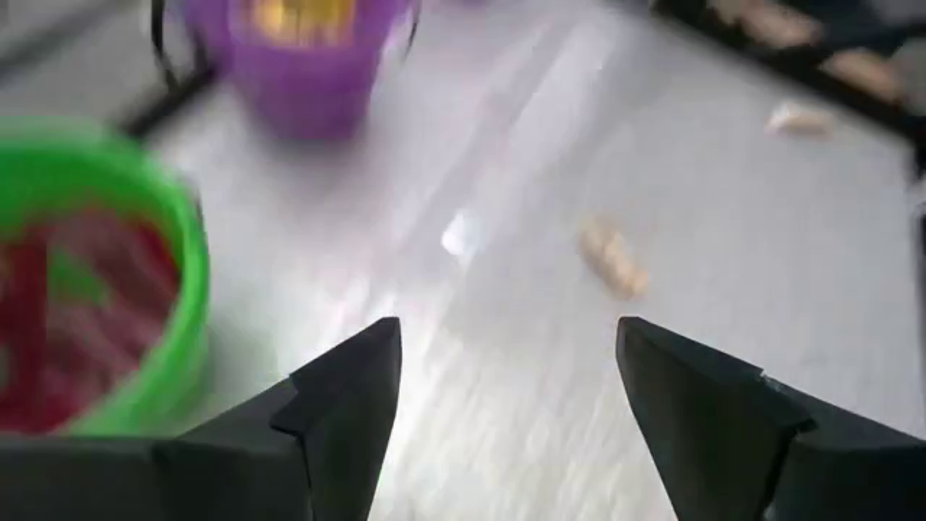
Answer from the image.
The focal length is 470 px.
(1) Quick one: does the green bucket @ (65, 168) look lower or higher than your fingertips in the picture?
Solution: higher
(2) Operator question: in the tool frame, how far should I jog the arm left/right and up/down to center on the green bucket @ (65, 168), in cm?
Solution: left: 21.5; up: 2.1
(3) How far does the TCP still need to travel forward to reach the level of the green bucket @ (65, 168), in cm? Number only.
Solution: 14.2
